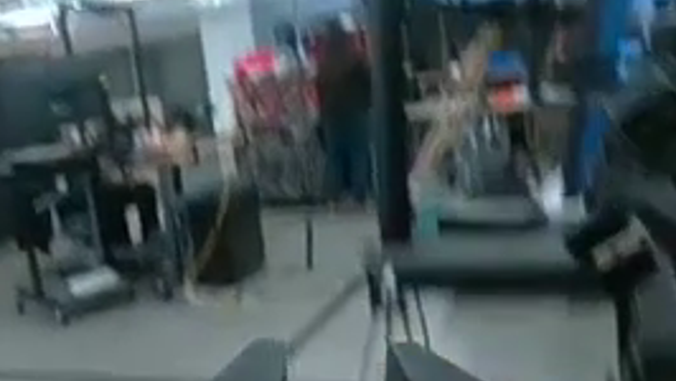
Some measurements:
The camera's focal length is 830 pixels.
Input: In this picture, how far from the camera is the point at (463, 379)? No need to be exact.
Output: Roughly 9 cm.
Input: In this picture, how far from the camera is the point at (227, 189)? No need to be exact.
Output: Roughly 413 cm.
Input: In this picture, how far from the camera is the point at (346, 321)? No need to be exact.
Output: Roughly 331 cm.
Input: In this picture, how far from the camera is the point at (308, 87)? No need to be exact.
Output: Roughly 497 cm.
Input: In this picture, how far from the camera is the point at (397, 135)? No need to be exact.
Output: Roughly 118 cm.
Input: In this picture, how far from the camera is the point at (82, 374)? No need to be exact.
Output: Roughly 311 cm.
